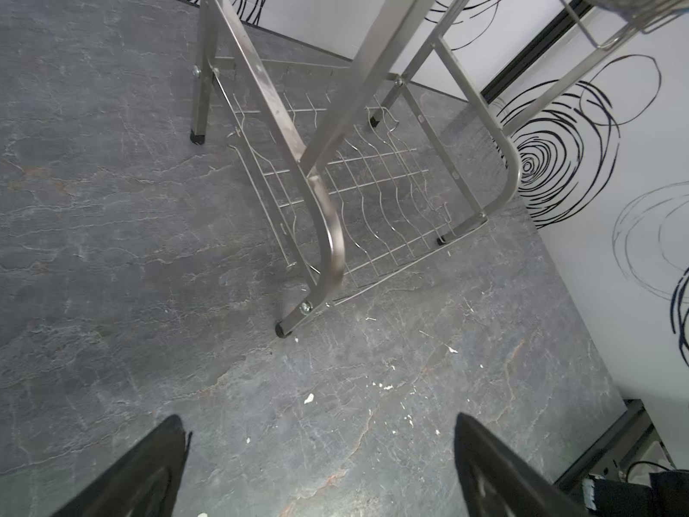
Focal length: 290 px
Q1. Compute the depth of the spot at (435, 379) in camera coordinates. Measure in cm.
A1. 37.1 centimeters.

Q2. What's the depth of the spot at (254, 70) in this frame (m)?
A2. 0.194 meters.

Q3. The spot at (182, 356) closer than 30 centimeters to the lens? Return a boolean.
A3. True

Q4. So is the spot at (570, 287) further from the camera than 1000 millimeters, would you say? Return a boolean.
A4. False

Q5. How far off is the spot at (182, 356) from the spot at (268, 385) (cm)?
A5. 8.0 centimeters.

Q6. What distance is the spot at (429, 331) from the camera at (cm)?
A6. 39.7 centimeters.

